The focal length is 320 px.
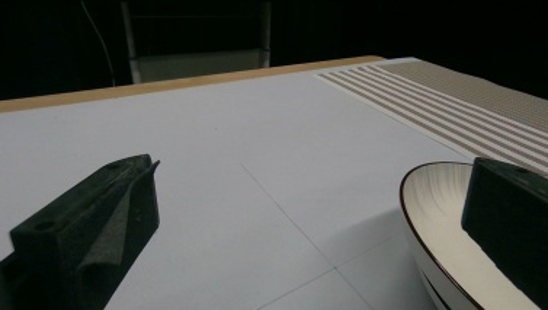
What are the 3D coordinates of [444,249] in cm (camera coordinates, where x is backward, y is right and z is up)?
(-20.2, 11.0, -6.1)

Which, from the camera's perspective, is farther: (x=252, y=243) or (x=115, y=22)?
(x=115, y=22)

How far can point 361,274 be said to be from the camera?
202mm

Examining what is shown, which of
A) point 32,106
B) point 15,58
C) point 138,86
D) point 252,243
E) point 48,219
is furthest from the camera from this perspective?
point 15,58

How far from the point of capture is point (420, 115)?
0.41m

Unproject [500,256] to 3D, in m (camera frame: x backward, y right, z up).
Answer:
(-0.078, 0.057, -0.026)

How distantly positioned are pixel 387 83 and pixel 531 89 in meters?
0.31

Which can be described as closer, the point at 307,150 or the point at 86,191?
the point at 86,191

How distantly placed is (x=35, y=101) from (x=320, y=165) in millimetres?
371

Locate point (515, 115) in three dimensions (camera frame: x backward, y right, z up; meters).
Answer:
(-0.427, 0.334, 0.054)

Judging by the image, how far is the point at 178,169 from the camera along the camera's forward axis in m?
0.29

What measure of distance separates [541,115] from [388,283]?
41.1 cm

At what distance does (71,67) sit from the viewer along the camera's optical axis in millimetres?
1477

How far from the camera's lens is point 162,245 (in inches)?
8.33

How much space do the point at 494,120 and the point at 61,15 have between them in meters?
1.66

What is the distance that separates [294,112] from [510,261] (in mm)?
337

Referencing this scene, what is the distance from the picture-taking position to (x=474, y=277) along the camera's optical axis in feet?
0.63

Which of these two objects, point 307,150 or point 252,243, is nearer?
point 252,243

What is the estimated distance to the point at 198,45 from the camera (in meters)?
1.60

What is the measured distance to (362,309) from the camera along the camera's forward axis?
18.1cm

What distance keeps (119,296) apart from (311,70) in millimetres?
462

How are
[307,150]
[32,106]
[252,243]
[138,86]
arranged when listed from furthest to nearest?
[138,86] > [32,106] > [307,150] > [252,243]

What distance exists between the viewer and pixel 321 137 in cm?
35.2
